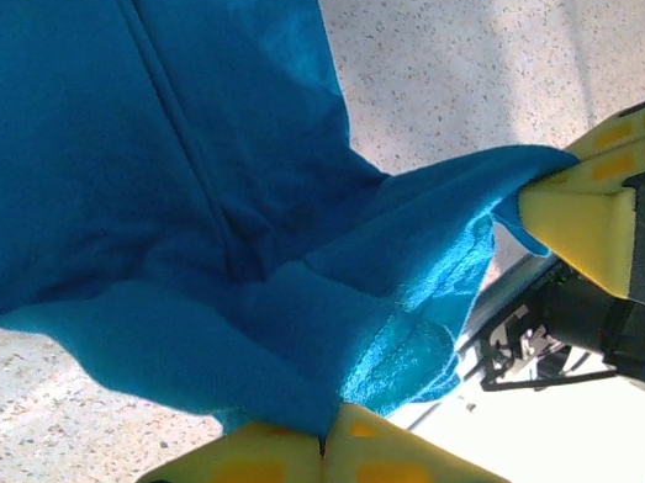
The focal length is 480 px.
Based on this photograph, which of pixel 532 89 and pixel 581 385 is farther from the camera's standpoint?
pixel 581 385

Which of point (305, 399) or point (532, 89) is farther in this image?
point (532, 89)

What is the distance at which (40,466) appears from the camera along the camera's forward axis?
0.736 ft

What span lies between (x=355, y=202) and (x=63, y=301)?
153mm

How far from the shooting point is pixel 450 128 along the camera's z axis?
1.139 feet

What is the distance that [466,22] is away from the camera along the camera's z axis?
337mm

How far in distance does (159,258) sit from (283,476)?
0.564 feet

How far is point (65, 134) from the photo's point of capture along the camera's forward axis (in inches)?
7.91

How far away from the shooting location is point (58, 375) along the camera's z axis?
22.2 centimetres

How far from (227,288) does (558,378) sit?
0.327 m

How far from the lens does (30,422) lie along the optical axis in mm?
218

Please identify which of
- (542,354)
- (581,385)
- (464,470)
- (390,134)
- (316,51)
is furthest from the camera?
(581,385)

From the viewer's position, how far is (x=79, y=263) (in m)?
0.206

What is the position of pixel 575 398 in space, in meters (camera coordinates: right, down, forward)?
(0.292, 0.182, 0.548)

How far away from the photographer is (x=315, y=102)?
26.9 cm

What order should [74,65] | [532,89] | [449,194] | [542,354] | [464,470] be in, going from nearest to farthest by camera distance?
[464,470] < [449,194] < [74,65] < [532,89] < [542,354]

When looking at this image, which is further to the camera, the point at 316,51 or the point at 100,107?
the point at 316,51

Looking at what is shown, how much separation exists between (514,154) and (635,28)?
0.445m

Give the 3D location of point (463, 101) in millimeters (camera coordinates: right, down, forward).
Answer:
(101, -101, 349)

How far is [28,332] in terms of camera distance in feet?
0.651

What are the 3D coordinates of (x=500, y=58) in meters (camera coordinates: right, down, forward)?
(0.133, -0.137, 0.364)

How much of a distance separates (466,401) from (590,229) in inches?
12.90

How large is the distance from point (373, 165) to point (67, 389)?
201mm
